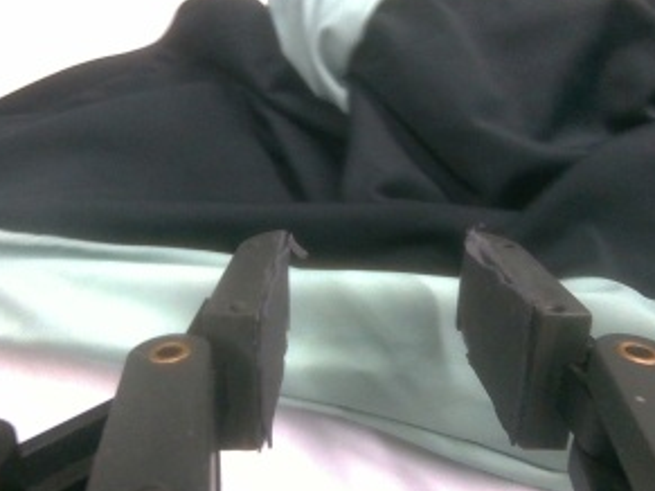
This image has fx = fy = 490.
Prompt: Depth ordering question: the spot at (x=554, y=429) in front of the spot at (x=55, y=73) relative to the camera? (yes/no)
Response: Yes

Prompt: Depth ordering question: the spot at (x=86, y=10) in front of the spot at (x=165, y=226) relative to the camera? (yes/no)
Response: No

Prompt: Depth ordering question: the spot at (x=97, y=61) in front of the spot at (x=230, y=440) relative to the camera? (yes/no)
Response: No

